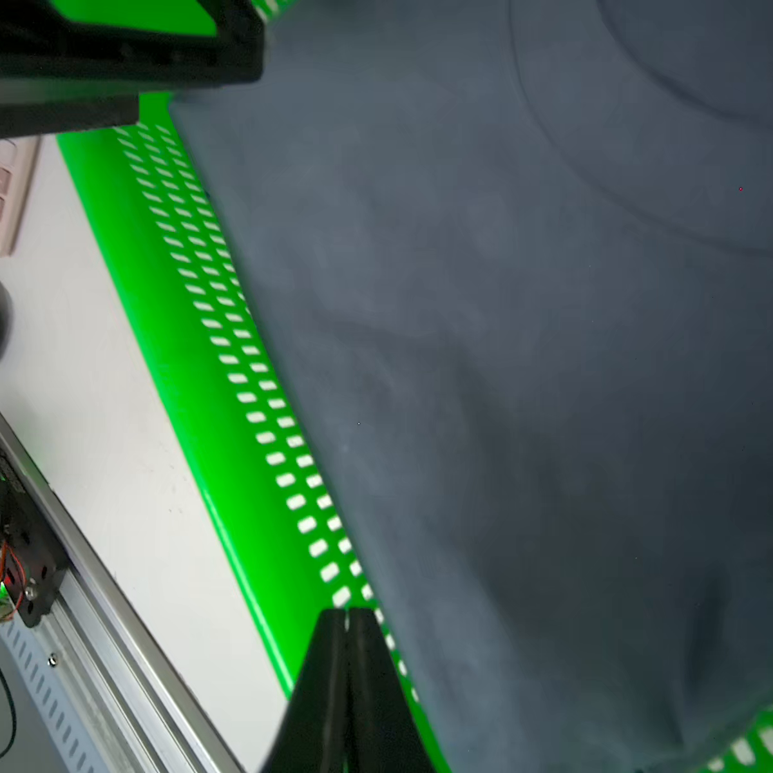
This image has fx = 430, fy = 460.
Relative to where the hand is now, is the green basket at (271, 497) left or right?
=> left
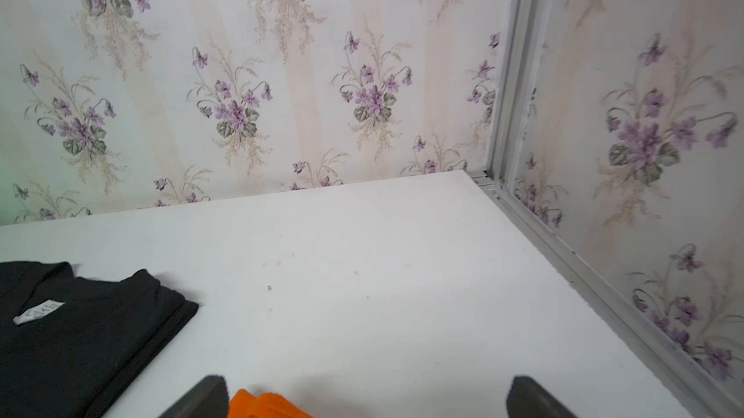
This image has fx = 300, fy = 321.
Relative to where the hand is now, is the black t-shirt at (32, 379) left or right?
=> left
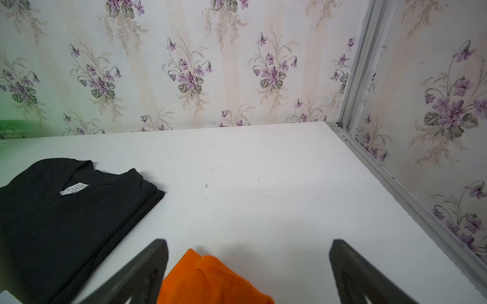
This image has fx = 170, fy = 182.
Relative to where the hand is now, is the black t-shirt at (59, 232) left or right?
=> left
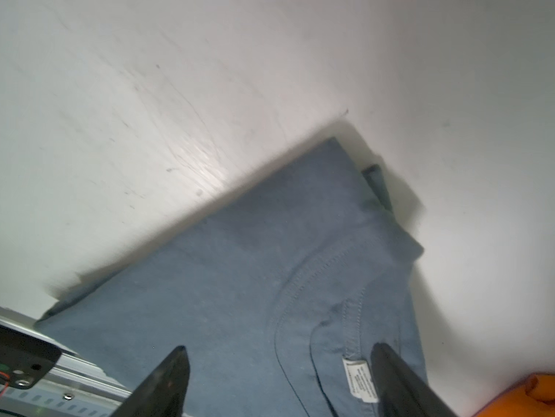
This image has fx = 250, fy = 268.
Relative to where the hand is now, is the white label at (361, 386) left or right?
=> right
